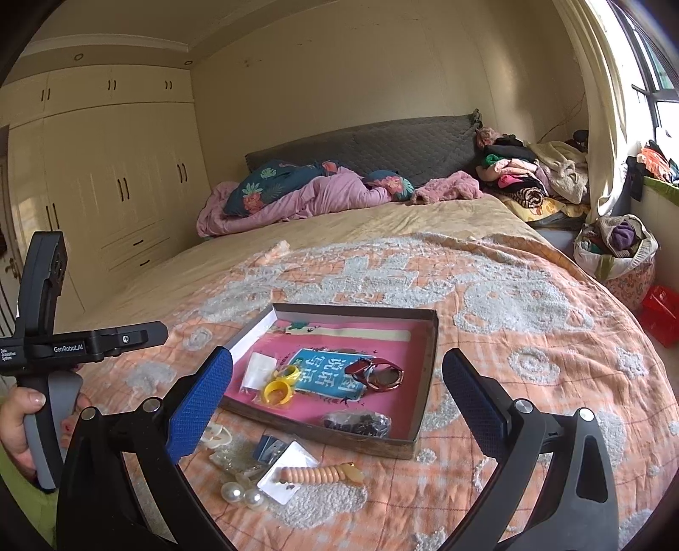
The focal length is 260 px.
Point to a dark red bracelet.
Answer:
[376, 372]

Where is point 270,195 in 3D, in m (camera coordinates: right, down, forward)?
(-0.422, -0.529, 1.562)

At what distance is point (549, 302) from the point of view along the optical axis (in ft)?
1.156

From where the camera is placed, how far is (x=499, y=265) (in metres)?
0.540

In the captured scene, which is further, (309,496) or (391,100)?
(391,100)

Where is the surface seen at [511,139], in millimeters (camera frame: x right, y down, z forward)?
(1278, -1020, 1395)

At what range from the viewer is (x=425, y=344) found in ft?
1.171

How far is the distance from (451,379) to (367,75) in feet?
8.250

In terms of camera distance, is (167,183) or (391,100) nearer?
(391,100)

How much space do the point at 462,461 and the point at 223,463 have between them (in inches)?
9.89

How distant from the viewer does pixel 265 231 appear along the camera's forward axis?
1.458 metres

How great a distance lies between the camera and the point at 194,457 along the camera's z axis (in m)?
0.228

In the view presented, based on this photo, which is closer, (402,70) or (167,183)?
(402,70)

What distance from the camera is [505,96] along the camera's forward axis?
146.6 centimetres

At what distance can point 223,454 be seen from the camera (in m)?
0.230

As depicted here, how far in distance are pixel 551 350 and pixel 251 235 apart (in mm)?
1476

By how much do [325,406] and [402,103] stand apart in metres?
2.323

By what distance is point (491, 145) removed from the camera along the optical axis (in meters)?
1.398
